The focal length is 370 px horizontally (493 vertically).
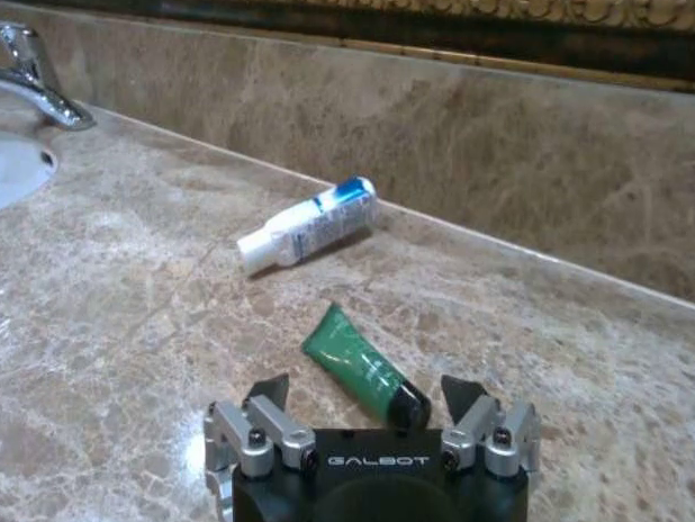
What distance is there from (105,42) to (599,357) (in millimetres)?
787

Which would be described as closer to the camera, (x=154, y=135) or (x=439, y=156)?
(x=439, y=156)

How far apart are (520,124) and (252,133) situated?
1.123ft

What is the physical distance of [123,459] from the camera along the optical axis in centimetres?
22.1

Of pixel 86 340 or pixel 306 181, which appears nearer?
pixel 86 340

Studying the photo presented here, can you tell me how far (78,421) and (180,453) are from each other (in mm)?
79

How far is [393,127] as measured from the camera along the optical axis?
1.304 ft

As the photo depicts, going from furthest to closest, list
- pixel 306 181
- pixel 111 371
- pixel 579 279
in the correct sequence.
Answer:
pixel 306 181, pixel 579 279, pixel 111 371

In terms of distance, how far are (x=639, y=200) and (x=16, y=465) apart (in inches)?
18.47

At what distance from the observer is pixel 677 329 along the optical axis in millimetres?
285

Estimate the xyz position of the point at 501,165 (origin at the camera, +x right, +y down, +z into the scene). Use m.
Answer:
(0.147, -0.068, 0.351)

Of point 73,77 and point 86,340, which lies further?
point 73,77

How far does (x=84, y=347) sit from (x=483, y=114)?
0.37 m

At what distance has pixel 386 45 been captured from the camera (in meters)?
0.38

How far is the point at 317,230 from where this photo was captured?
347 millimetres

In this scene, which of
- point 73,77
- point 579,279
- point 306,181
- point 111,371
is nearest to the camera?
point 111,371

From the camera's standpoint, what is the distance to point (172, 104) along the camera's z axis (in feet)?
1.91

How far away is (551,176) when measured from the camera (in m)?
0.33

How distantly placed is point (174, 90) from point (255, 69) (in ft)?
0.59

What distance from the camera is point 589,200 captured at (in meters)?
0.32

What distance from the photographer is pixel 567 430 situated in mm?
228

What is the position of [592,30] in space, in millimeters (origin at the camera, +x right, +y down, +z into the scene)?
(189, -133, 282)

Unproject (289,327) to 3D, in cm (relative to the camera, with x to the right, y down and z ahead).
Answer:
(-4.7, 4.1, 29.6)
